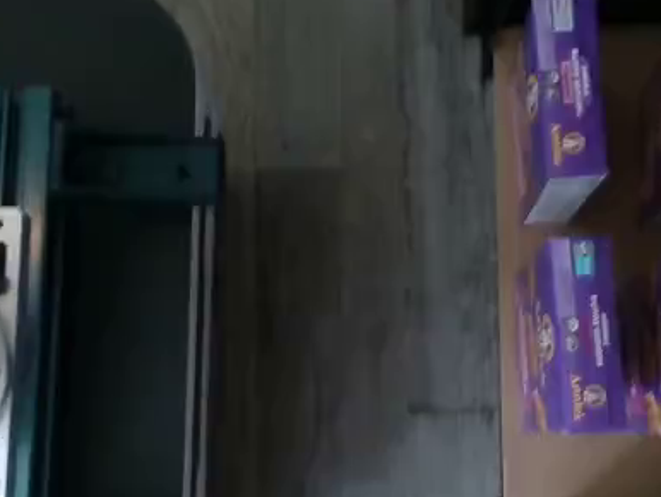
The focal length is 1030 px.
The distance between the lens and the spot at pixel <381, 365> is 1000 mm.
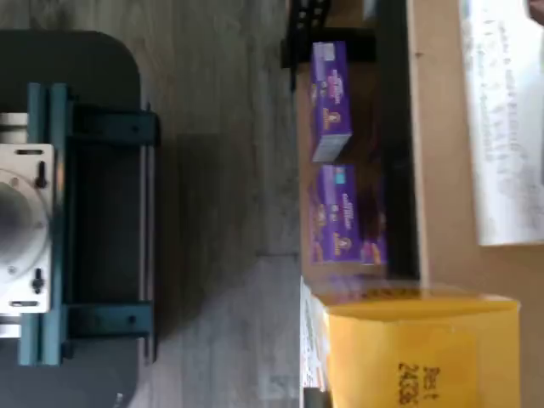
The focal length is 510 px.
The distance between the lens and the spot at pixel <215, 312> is 975 mm.
